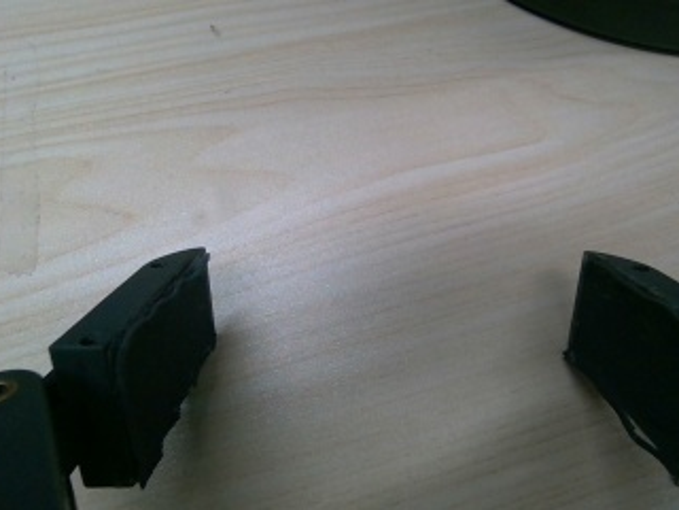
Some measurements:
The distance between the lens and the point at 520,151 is 0.133 m.
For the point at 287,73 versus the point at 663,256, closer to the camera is the point at 663,256.
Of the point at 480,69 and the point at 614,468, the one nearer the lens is the point at 614,468.
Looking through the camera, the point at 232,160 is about 0.134 m away.
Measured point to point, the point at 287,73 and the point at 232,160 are 0.039 m apart.
